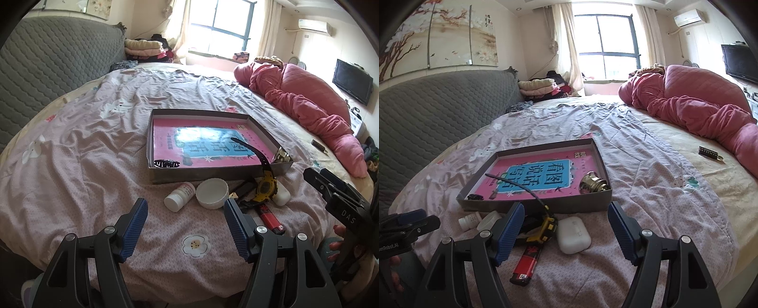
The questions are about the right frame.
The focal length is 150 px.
Q1. What is the true 3D distance from the shallow grey box located at <583, 206> to the red lighter located at <527, 262>? Give it in millimeters.
A1. Best guess: 118 mm.

Q2. Tell me the width of the brass bell located at <593, 184> in the real world. Give it in millimeters.
A2. Around 40 mm across.

Q3. Distance between the white earbud case located at <573, 235> and the white pill bottle located at <469, 220> please
Give it in millimeters.
A3. Around 190 mm.

Q4. Who's farther from the camera here, the red lighter located at <527, 262> or the white earbud case located at <573, 235>?
A4. The white earbud case lies farther out.

Q5. i need the depth for the shallow grey box located at <583, 206>
Give it in millimeters.
A5. Maybe 220 mm.

